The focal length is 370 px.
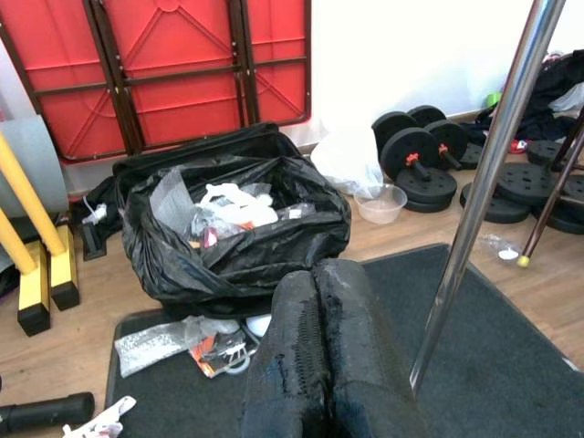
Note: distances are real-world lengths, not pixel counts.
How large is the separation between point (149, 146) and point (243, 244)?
24.53 inches

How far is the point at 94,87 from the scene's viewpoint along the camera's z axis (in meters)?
1.07

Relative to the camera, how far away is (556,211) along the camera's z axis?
114.0 cm

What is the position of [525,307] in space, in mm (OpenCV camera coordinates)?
(567, 228, 906)

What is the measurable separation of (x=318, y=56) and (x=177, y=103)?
1.741 feet

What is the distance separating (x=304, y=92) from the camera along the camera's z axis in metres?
1.32

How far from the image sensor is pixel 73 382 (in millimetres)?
788

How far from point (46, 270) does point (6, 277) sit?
0.347ft

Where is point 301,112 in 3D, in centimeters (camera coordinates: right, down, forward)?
(2.5, -37.6, 135.7)

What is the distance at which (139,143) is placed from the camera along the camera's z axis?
3.808 feet

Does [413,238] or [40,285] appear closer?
[40,285]

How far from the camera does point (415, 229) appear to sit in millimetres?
1156

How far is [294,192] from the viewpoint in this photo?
96.8 centimetres

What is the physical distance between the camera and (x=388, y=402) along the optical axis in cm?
8.5

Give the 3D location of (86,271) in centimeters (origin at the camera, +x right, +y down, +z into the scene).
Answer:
(-60.2, 16.2, 106.5)

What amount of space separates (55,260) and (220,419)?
65.9 centimetres

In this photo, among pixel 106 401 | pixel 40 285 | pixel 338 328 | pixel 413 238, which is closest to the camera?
pixel 338 328

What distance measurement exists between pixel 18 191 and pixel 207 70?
620 millimetres

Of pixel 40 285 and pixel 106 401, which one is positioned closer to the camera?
pixel 106 401

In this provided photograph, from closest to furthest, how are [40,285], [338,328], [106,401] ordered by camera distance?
[338,328] → [106,401] → [40,285]

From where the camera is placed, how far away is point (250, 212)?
0.91 metres

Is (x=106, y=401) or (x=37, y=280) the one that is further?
(x=37, y=280)

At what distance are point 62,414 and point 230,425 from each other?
31.5 centimetres
